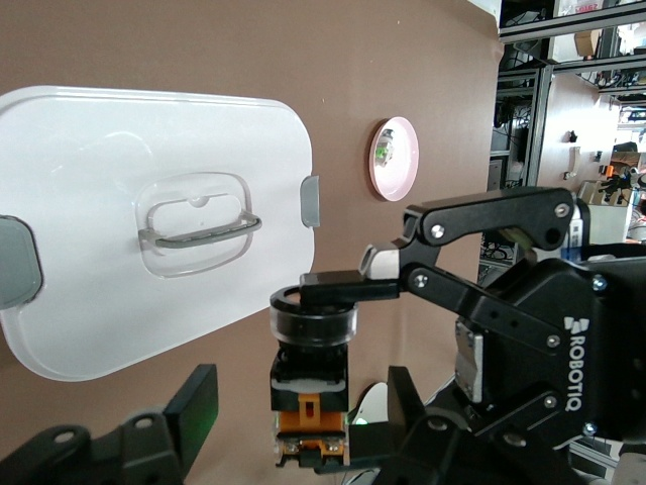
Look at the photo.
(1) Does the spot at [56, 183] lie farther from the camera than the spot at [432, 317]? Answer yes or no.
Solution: no
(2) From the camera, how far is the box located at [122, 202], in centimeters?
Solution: approximately 32.9 cm
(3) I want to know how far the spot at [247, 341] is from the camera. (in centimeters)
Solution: approximately 66.2 cm
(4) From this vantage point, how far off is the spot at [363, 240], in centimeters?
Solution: approximately 86.4 cm
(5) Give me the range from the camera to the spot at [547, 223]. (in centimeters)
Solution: approximately 15.4 cm
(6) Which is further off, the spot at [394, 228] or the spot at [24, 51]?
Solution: the spot at [394, 228]
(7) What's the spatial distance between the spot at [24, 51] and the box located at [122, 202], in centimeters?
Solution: approximately 20.3 cm
